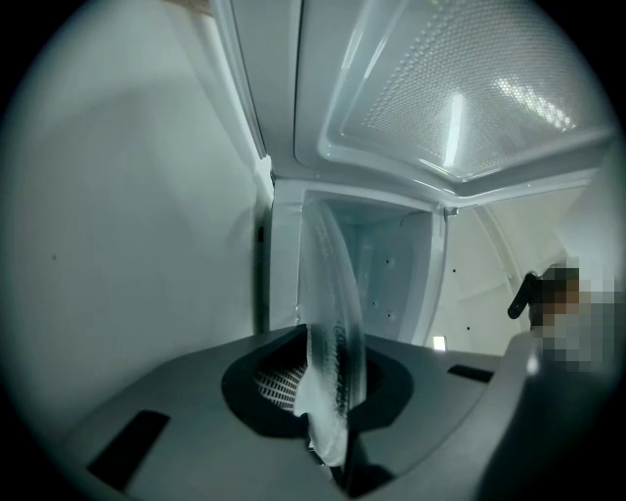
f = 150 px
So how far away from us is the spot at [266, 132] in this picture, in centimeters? 6.8 centimeters
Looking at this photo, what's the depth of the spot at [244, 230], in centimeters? 11.6 centimeters
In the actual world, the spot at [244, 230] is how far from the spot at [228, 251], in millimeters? 30 millimeters
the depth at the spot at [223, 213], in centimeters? 8.2 centimeters
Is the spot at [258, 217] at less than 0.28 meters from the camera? Yes
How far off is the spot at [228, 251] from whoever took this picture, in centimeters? 9.2 centimeters
